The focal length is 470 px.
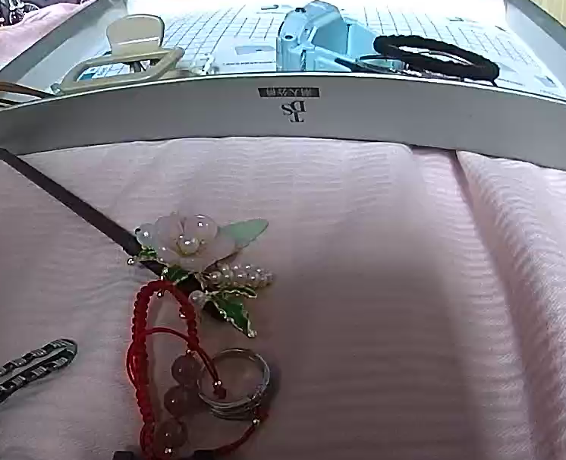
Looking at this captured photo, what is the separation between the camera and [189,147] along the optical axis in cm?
20.0

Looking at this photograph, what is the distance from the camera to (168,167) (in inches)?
7.50

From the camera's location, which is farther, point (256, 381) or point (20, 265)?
point (20, 265)

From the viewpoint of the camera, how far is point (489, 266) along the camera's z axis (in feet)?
0.45

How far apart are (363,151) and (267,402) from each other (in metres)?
0.12

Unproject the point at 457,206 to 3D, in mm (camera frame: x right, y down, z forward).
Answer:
(63, -11, 161)

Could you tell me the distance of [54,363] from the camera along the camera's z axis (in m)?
0.11

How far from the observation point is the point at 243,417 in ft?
0.34

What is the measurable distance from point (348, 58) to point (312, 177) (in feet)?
0.20

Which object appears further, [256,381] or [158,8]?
[158,8]

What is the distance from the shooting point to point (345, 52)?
20.9cm

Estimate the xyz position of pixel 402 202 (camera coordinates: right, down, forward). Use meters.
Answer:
(0.043, -0.011, 0.163)

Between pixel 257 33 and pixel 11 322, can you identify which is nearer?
pixel 11 322

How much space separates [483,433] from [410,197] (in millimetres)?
89

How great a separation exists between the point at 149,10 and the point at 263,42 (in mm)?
167

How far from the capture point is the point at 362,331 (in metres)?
0.12

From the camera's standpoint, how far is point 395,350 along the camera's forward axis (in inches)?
4.54

